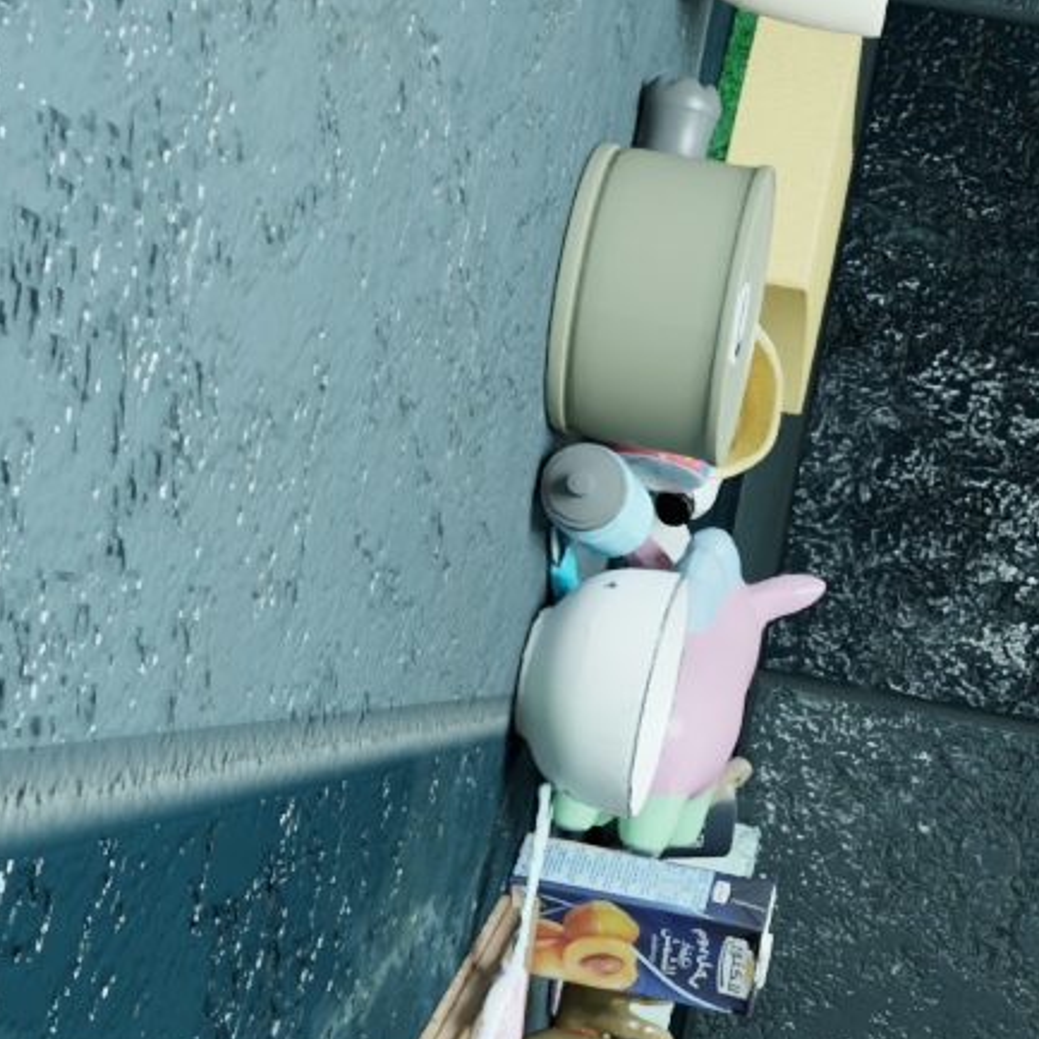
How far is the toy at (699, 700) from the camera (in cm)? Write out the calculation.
Edges: (723, 530), (566, 831)
Real size ≈ 17.8 cm
Apparent size = √((723 − 566)² + (831 − 530)²) = 339 px
Focal length ≈ 2200 px
Distance = focal length × real size / apparent size = 2200 × 17.8 / 339 = 115.5 cm
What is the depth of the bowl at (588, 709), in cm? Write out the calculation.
Edges: (651, 570), (610, 819)
Real size ≈ 11.5 cm
Apparent size = √((651 − 610)² + (819 − 570)²) = 252 px
Distance = focal length × real size / apparent size = 2200 × 11.5 / 252 = 100.4 cm
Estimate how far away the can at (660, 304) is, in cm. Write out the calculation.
Edges: (683, 155), (629, 446)
Real size ≈ 12.5 cm
Apparent size = √((683 − 629)² + (446 − 155)²) = 296 px
Distance = focal length × real size / apparent size = 2200 × 12.5 / 296 = 92.9 cm
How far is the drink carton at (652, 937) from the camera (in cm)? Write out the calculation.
Edges: (540, 907), (771, 949)
Real size ≈ 11.6 cm
Apparent size = √((771 − 540)² + (949 − 907)²) = 235 px
Distance = focal length × real size / apparent size = 2200 × 11.6 / 235 = 108.6 cm
